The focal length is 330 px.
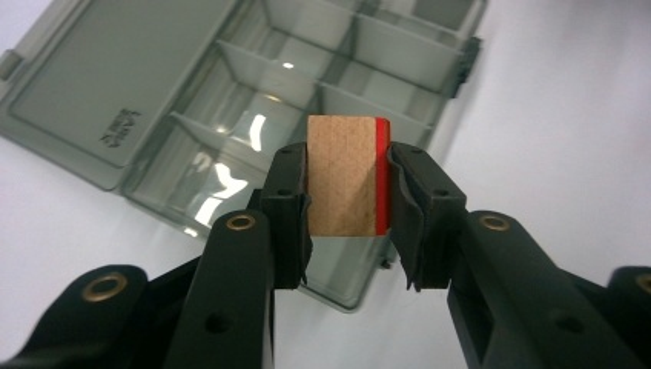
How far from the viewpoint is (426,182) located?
78mm

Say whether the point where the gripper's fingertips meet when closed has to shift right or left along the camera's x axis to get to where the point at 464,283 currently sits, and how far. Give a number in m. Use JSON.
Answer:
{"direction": "right", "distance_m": 0.020}

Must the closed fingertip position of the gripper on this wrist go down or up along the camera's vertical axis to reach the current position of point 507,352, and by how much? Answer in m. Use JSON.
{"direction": "down", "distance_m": 0.025}

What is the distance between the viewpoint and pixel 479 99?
0.718 feet

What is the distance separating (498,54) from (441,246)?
0.21 m

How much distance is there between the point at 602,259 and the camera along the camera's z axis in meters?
0.19

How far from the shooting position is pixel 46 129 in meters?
0.21

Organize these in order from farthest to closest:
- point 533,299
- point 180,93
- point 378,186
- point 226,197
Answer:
1. point 226,197
2. point 180,93
3. point 378,186
4. point 533,299

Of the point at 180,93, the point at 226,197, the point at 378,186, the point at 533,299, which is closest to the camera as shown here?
the point at 533,299

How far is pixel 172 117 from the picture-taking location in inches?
6.96

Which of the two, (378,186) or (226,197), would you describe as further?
(226,197)

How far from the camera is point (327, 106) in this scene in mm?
197

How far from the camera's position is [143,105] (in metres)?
0.20

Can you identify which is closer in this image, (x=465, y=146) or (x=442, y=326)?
(x=442, y=326)

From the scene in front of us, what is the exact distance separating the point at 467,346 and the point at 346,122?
60mm

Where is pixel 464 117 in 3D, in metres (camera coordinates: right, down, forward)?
(0.090, -0.044, 0.216)

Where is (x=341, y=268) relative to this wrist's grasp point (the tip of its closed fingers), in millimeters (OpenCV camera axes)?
(-1, 46, 80)

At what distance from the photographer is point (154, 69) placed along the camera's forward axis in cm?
21.5

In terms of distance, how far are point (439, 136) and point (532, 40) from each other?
10.0 cm

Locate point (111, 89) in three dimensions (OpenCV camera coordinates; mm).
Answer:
(-139, -61, 214)

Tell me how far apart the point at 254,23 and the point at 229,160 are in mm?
95

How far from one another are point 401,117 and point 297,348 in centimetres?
13.7

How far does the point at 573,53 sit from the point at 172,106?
261mm

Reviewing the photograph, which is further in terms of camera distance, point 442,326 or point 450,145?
point 450,145

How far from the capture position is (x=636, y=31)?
0.23m

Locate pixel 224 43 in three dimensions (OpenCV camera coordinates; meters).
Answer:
(-0.055, -0.077, 0.183)

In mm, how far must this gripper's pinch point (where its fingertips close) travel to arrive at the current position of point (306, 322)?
108
